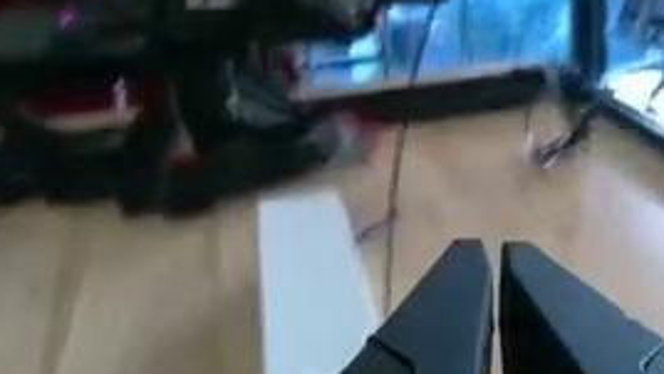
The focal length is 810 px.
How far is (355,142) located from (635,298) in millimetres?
328

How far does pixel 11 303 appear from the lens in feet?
1.731

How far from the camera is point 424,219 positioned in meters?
0.572

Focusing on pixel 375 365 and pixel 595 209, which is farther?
pixel 595 209

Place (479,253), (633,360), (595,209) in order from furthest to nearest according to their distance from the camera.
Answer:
(595,209) → (479,253) → (633,360)

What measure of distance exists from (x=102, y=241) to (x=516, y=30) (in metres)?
3.095

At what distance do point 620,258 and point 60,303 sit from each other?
13.71 inches

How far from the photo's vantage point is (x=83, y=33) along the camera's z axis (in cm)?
113.7

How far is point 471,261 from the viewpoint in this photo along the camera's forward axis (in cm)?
9.7

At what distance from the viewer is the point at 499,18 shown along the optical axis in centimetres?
343.2

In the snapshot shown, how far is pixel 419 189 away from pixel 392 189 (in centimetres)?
2.2

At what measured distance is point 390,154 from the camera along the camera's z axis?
27.77 inches

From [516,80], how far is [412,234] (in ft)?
1.098

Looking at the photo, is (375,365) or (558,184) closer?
(375,365)

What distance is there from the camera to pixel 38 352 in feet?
1.532

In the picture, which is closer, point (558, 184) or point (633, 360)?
point (633, 360)

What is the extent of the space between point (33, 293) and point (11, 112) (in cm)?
29.2

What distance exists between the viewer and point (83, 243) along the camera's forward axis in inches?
23.70

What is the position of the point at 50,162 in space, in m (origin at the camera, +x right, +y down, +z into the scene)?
(-0.241, -0.023, 0.727)

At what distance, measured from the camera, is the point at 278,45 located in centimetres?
57.2

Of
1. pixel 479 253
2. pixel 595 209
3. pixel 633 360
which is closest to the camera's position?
pixel 633 360

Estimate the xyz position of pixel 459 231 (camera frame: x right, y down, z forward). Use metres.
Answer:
(0.089, 0.030, 0.549)

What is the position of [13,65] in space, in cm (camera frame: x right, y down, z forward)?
(-43.0, -16.8, 113.9)
